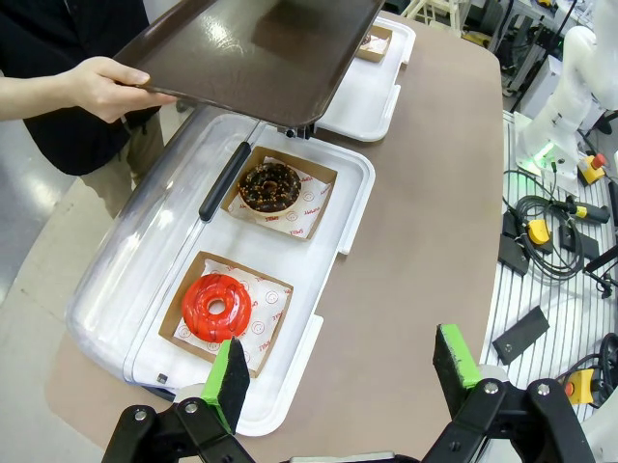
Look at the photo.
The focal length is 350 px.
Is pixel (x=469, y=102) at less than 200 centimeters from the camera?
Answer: yes
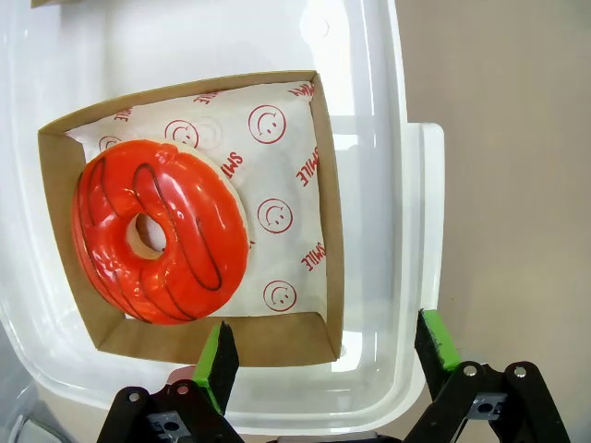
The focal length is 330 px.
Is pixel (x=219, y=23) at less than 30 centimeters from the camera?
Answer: yes
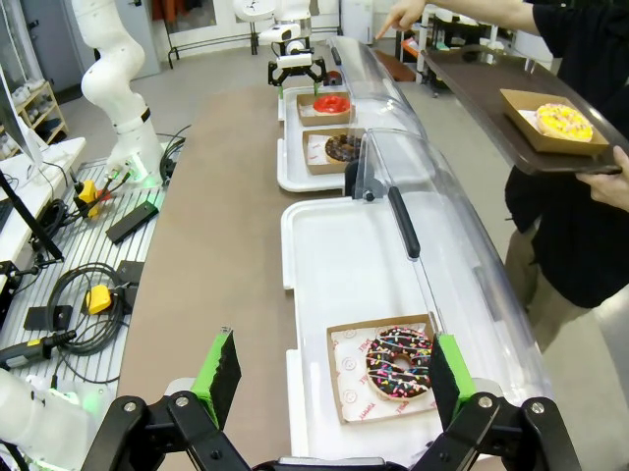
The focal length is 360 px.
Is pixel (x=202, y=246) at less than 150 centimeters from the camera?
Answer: yes
